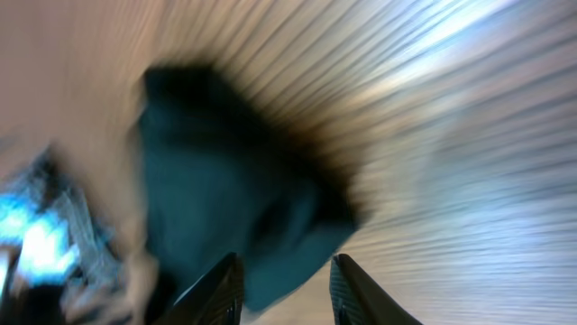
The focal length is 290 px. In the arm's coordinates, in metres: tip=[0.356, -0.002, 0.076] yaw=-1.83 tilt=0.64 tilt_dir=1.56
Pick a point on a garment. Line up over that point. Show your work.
Garment: pixel (243, 199)
Where the gripper would land: (382, 156)
Error right in the image: about -0.078 m
Error up in the image: about -0.051 m
Image right, in the arm's axes = (cos(yaw), sin(yaw)) = (cos(-1.83), sin(-1.83)) = (-0.256, -0.967)
Image up, in the arm's axes = (-sin(yaw), cos(yaw)) = (0.967, -0.256)
Move = error right * image right + error up * image up = -0.078 * (-0.256, -0.967) + (-0.051) * (0.967, -0.256) = (-0.029, 0.088) m
New position = tip + move = (0.356, -0.002) + (-0.029, 0.088) = (0.327, 0.086) m
Distance to move = sqrt((-0.029)^2 + 0.088^2) = 0.093 m
Lined up before moving (within 0.02 m)? 0.093 >= 0.02, so no
